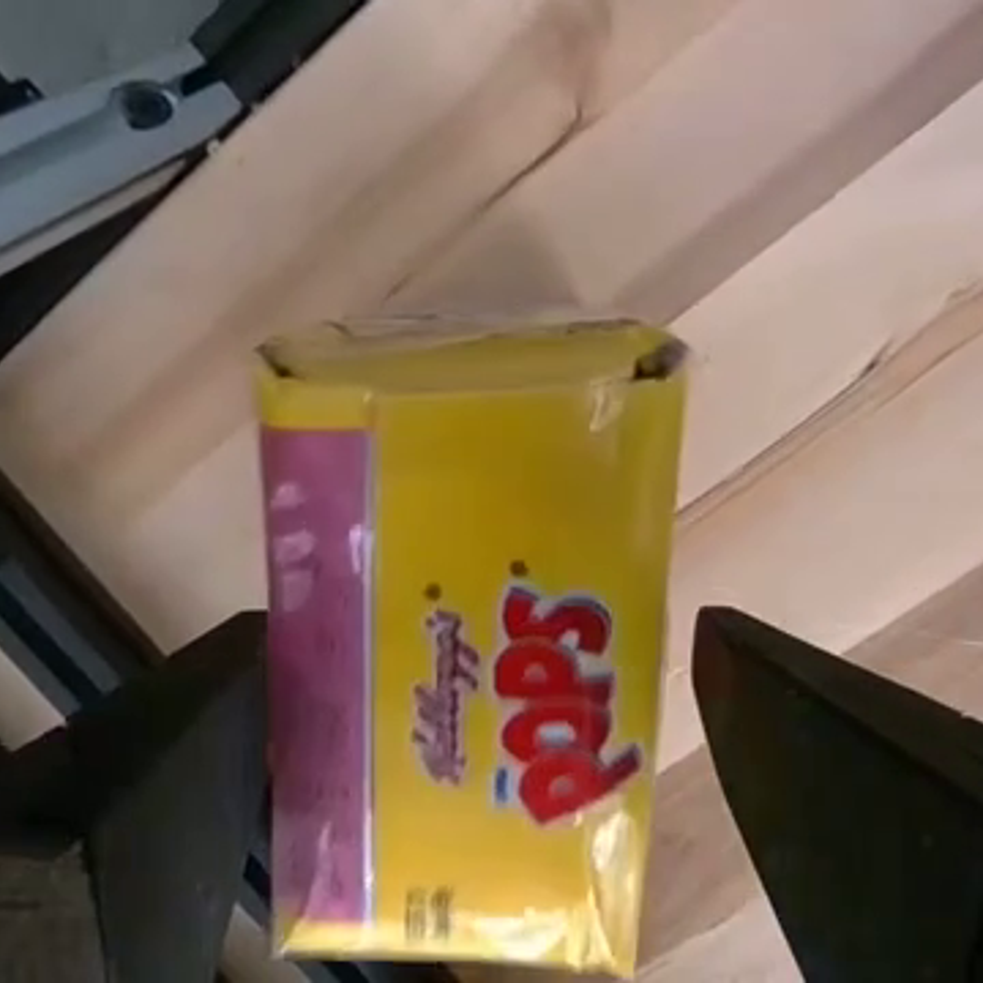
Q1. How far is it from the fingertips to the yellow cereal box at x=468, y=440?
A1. Around 3.3 cm.

